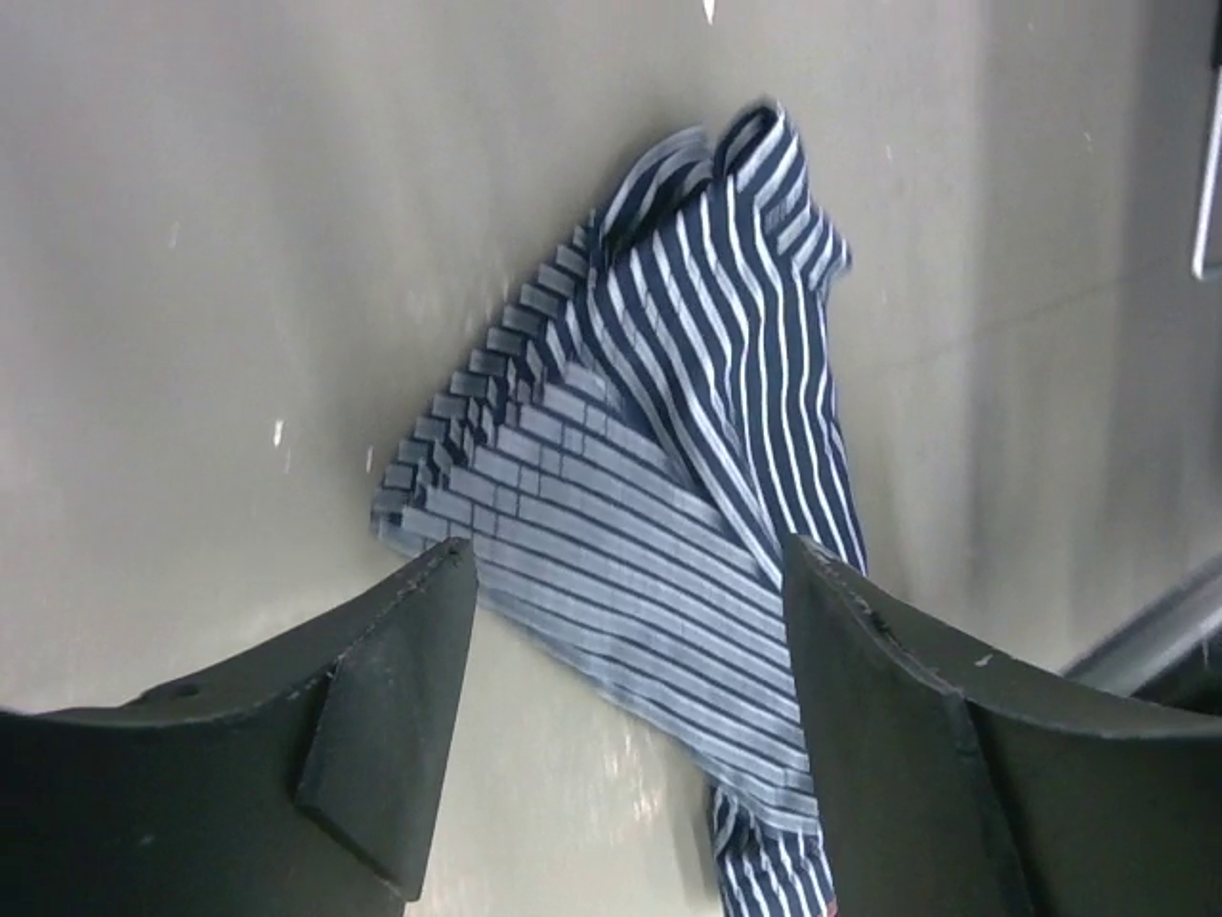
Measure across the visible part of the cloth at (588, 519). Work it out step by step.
Actual span ≈ 13.9 cm
Endpoints: (375, 530), (852, 506)
Span in the image = √((852 − 375)² + (530 − 506)²) = 478 px
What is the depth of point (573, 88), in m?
0.185
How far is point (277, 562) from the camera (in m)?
0.174
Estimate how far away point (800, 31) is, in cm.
21.4
